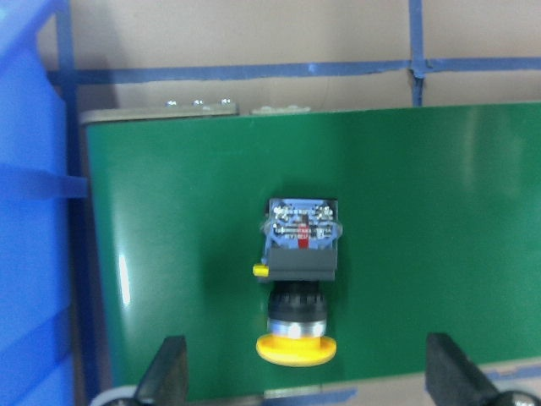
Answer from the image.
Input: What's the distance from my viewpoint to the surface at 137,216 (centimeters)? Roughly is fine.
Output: 20
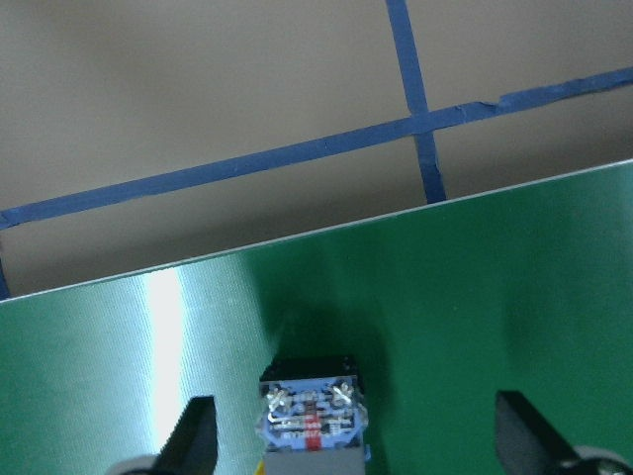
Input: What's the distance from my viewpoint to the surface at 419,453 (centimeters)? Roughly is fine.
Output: 18
